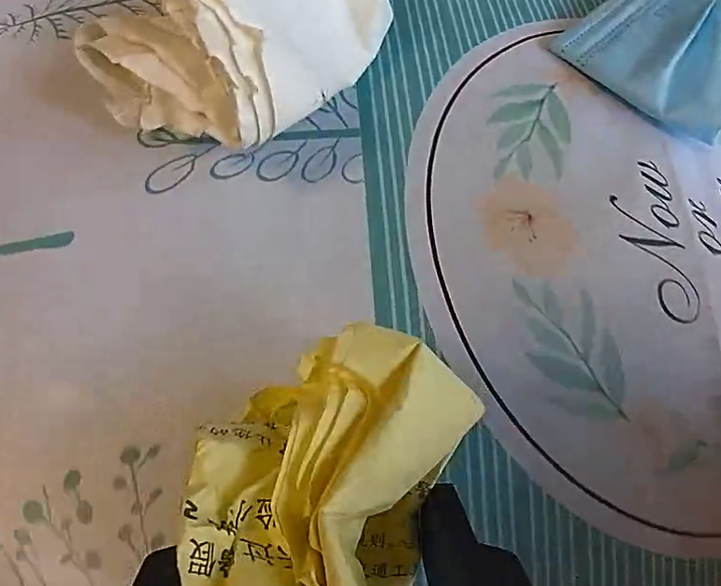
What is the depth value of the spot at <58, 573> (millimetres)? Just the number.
125
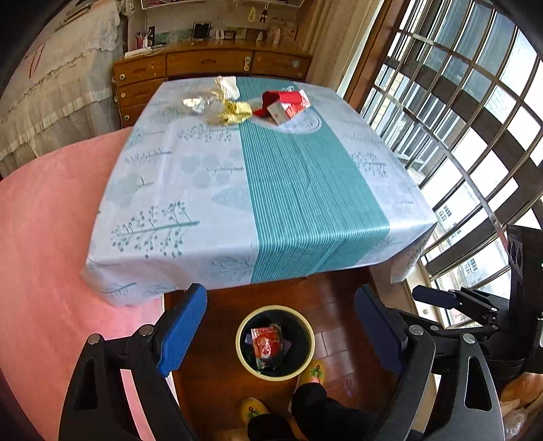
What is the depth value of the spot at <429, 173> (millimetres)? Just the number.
689
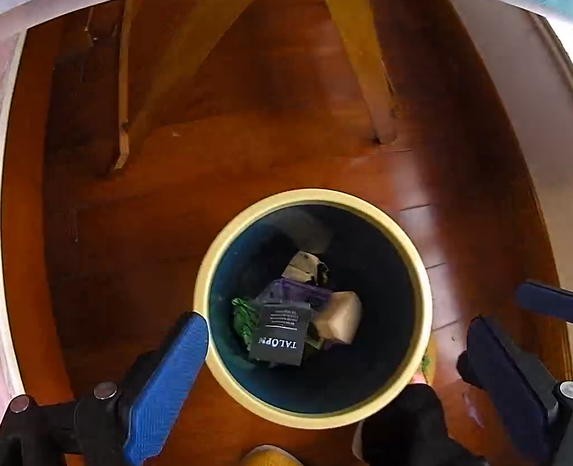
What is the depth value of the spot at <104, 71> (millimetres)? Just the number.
610
